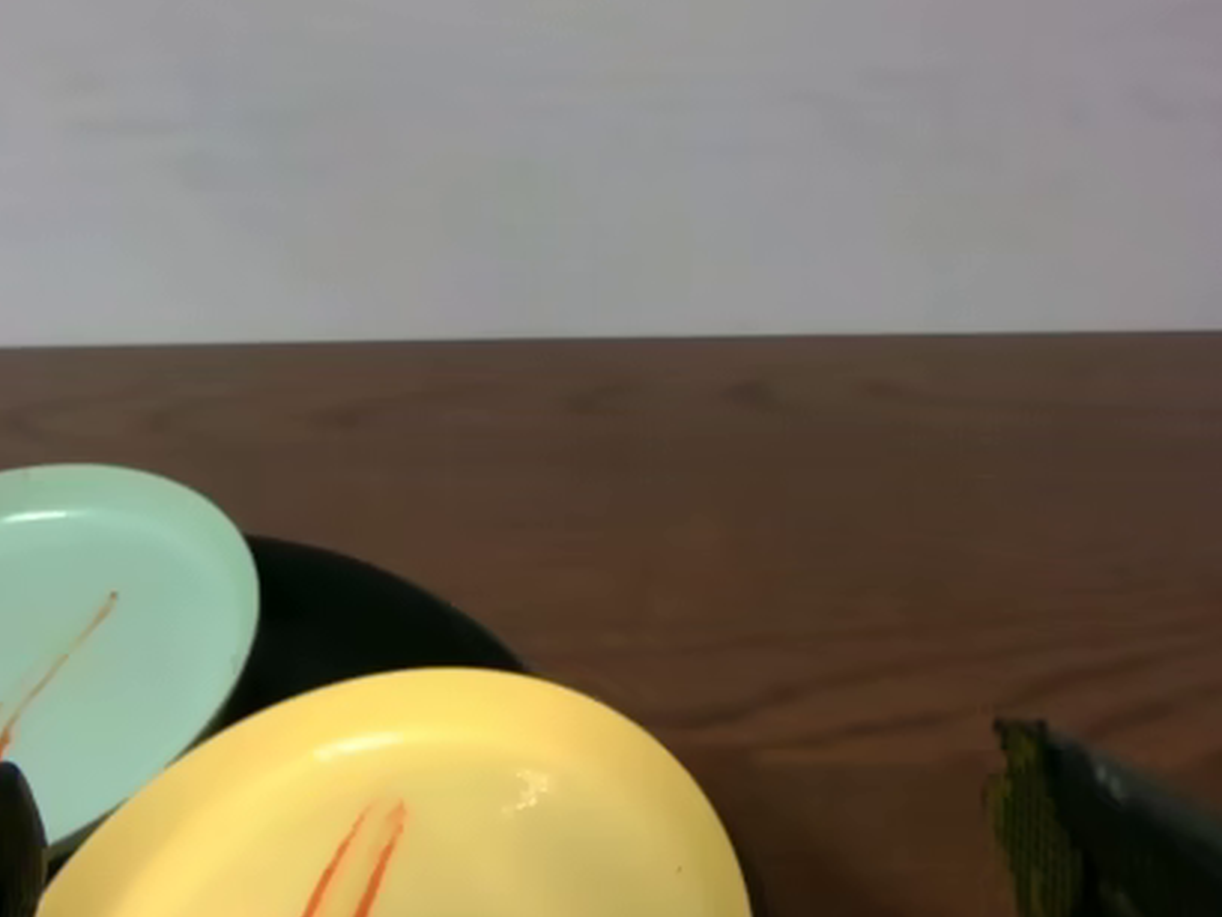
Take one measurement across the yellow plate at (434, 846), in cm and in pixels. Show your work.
True size ≈ 17.2 cm
Edges: (91, 840), (727, 840)
Size in the image = 727 - 91 = 636 px
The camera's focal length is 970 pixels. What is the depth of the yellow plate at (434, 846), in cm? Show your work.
Distance from the camera = focal length × true size / size in the image = 970 × 17.2 / 636 = 26.2 cm
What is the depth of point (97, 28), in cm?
54.2
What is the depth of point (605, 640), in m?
0.366
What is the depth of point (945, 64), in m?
0.535
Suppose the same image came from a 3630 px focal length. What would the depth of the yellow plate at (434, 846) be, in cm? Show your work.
Distance from the camera = focal length × true size / size in the image = 3630 × 17.2 / 636 = 98.2 cm
